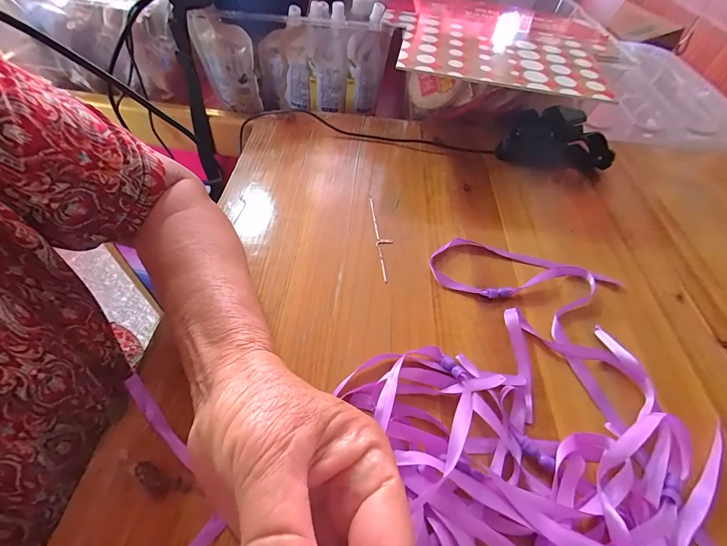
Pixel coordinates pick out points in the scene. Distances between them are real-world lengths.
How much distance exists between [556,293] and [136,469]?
0.350 meters

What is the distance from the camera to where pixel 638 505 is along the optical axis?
20.4 centimetres

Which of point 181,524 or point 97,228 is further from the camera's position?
point 97,228

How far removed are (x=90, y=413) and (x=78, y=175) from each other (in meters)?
0.171

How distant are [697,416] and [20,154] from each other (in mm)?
455

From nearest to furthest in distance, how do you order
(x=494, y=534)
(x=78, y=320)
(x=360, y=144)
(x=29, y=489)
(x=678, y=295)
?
1. (x=494, y=534)
2. (x=29, y=489)
3. (x=78, y=320)
4. (x=678, y=295)
5. (x=360, y=144)

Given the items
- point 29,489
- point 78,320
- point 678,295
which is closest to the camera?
point 29,489

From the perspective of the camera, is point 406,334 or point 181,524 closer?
point 181,524

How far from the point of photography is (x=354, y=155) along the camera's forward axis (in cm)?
43.1

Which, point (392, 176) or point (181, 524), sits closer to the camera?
point (181, 524)

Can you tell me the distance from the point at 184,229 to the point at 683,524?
358 mm

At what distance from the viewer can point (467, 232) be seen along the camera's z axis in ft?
1.192

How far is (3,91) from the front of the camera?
0.569 ft

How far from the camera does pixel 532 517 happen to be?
0.637 ft

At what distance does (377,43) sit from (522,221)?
32.4cm

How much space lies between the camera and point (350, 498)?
0.128m

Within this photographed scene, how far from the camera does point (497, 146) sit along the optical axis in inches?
17.38

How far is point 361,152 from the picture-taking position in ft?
1.439

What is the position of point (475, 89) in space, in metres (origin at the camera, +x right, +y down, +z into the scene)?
(0.152, -0.249, 0.470)

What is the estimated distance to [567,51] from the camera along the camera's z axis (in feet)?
1.437

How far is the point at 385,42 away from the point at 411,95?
77 millimetres

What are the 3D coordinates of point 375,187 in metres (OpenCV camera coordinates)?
(0.014, -0.098, 0.396)

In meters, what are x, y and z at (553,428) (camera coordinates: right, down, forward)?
(0.135, 0.110, 0.245)
